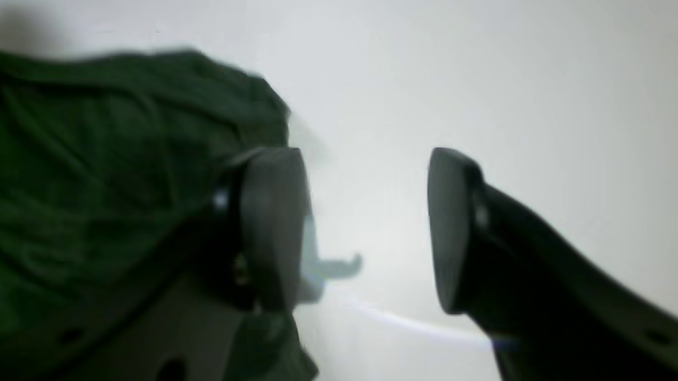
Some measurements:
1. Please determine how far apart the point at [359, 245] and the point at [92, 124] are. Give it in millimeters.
171 mm
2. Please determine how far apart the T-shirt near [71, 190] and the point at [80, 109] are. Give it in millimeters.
47 mm
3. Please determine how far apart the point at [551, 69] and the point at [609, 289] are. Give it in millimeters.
249 mm
